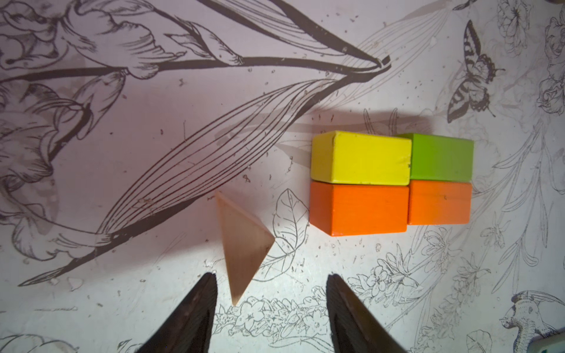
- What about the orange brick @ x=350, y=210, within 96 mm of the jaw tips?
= yep
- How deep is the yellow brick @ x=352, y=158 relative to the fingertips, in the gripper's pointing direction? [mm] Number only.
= 50
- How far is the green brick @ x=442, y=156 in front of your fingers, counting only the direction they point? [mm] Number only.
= 69
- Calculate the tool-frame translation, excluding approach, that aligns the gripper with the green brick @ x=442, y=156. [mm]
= 121 right, 34 up
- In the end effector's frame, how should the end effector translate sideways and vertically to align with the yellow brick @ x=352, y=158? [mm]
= 48 right, 41 up
